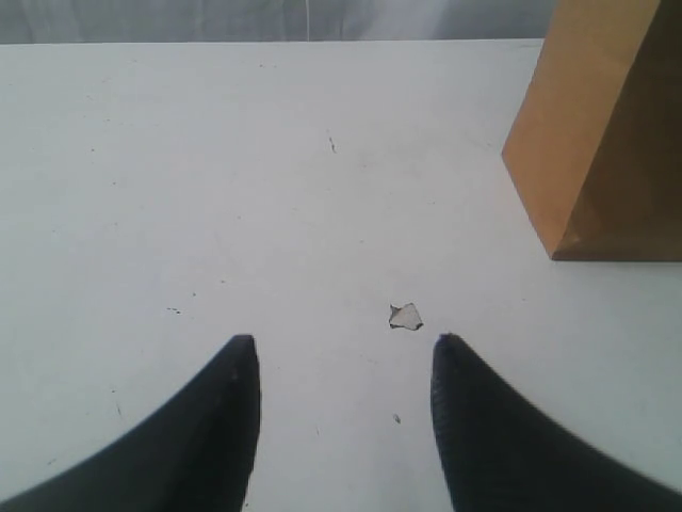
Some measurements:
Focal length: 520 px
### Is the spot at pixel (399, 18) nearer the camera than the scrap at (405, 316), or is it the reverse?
the scrap at (405, 316)

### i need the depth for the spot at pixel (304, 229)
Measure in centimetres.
40.9 centimetres

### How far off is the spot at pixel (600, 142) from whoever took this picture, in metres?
0.341 metres

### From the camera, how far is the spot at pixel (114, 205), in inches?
16.7 inches

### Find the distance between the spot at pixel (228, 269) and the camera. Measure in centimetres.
37.0 centimetres

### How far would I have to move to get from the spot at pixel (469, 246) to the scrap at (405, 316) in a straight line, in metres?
0.092 metres

